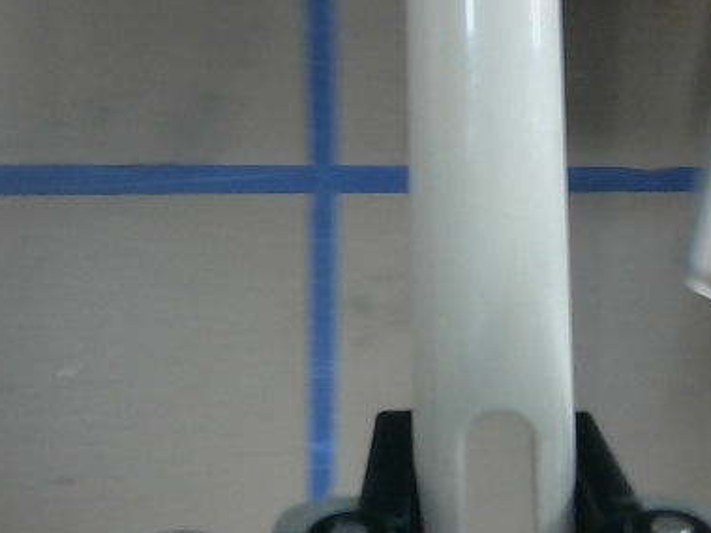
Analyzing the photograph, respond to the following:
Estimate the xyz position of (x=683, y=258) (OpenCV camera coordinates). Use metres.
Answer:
(0.130, -0.003, 0.339)

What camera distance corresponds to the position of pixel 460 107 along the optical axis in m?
0.134

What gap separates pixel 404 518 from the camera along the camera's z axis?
124 mm

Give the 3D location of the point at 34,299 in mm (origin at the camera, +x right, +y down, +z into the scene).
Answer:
(-106, 11, 300)

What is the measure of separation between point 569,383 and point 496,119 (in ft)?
0.143

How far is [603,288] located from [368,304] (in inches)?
3.67

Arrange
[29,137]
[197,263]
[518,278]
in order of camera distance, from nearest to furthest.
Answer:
[518,278], [29,137], [197,263]

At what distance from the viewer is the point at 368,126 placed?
30.2 centimetres

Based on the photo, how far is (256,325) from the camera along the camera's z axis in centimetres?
31.6

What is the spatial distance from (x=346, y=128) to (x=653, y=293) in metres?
0.141

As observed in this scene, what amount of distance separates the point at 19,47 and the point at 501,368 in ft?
0.673

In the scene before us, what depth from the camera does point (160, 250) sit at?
0.302 metres

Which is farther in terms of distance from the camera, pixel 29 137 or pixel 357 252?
pixel 357 252

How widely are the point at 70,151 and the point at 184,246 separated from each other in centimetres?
4.7

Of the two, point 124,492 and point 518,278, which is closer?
point 518,278

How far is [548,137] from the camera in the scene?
13.5cm

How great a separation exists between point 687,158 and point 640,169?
2.0 centimetres

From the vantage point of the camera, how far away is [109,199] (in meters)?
0.294

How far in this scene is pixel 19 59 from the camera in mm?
276

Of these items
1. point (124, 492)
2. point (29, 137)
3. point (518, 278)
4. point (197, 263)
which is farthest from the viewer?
point (124, 492)

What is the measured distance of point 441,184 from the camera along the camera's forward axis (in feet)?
0.447

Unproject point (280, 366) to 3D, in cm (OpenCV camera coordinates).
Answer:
(-2.7, 3.6, 32.3)

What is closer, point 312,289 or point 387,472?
point 387,472
